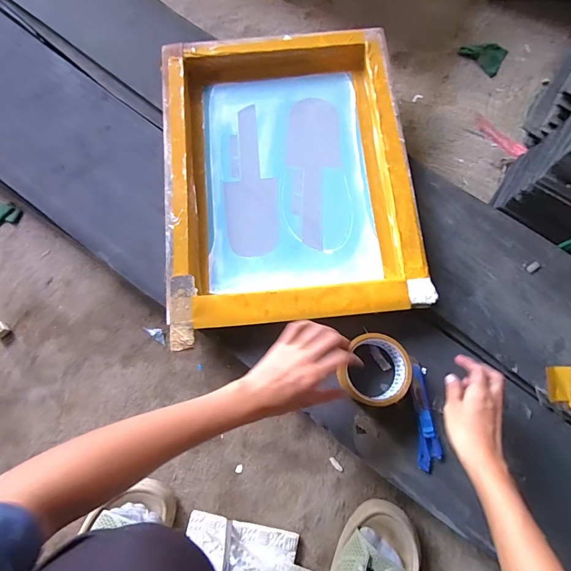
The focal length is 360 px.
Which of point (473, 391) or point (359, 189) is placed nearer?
point (473, 391)

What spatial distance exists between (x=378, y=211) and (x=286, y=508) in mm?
462

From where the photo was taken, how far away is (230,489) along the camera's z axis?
518mm

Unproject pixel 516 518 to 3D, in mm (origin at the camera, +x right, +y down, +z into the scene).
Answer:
(198, 199, 304)

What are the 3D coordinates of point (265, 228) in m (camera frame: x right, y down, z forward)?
(-0.031, -0.089, 0.552)

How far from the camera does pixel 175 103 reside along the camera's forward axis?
0.555 meters

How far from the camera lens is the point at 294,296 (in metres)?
0.496

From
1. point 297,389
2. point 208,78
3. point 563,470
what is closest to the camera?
point 297,389

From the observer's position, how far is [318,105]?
609 millimetres

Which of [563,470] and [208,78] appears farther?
[208,78]

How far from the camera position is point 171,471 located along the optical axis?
0.523 metres

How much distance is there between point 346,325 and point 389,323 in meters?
0.064

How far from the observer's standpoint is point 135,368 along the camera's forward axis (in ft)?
1.842

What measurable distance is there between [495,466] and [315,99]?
0.581 meters

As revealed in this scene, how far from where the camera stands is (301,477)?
20.56 inches

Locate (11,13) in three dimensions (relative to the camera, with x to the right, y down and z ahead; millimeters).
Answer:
(-517, -512, 671)

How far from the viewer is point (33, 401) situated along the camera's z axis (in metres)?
0.544

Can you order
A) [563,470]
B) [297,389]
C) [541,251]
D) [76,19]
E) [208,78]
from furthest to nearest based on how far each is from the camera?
1. [76,19]
2. [208,78]
3. [541,251]
4. [563,470]
5. [297,389]

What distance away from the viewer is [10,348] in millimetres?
564

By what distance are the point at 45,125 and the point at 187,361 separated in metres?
0.447

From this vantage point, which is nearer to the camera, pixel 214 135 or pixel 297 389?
pixel 297 389

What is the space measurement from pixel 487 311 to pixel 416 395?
0.162 metres

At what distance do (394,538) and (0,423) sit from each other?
591 millimetres
